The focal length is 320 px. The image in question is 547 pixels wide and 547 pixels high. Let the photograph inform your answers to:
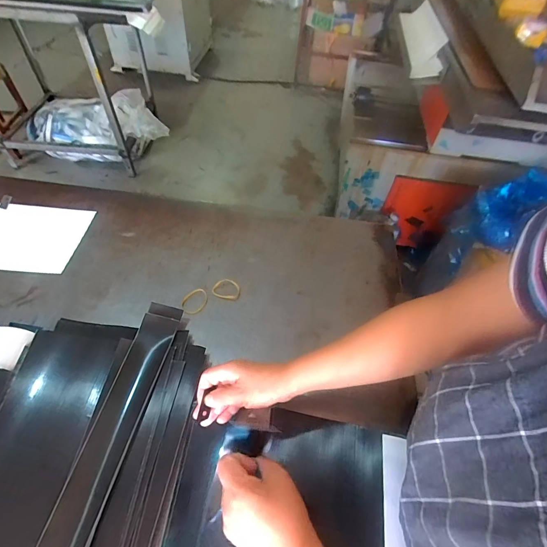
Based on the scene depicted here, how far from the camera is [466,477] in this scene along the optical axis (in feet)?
0.761

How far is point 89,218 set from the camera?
679 mm

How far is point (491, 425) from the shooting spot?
0.229 metres

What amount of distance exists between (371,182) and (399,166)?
133 mm

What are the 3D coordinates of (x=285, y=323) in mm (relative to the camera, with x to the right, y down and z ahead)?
(21, 87, 569)

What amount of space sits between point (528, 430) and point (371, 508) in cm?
48.5

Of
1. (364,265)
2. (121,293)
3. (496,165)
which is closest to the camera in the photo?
(121,293)

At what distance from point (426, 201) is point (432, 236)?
201mm

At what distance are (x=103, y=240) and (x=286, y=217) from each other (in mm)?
383

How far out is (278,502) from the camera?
1.080ft

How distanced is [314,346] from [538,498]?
363 millimetres

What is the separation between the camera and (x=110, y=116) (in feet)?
5.214

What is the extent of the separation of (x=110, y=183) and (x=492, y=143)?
1.866m

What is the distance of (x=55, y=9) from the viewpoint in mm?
1185

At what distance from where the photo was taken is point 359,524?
1.855ft

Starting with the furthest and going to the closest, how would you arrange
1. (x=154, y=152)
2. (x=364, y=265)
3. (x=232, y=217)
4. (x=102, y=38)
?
(x=102, y=38) > (x=154, y=152) > (x=232, y=217) > (x=364, y=265)

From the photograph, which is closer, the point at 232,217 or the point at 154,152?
the point at 232,217

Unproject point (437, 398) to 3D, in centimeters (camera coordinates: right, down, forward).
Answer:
(14.0, 10.7, 27.8)

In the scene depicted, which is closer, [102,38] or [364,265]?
[364,265]

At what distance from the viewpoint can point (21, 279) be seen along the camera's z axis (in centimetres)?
58.2

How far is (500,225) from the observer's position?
3.343ft

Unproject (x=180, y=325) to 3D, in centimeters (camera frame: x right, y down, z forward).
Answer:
(-16.0, 8.9, 55.1)

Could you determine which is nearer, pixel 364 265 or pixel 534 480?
pixel 534 480
